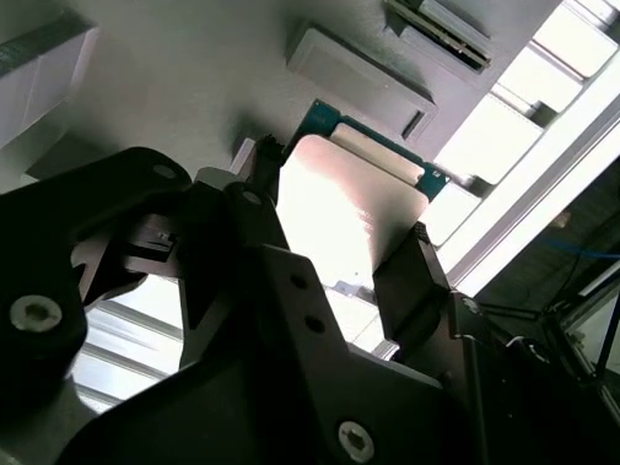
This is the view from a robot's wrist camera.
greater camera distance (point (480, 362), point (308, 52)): point (308, 52)
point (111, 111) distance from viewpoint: 7.7 in
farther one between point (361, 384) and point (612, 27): point (612, 27)
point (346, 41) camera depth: 7.1 in
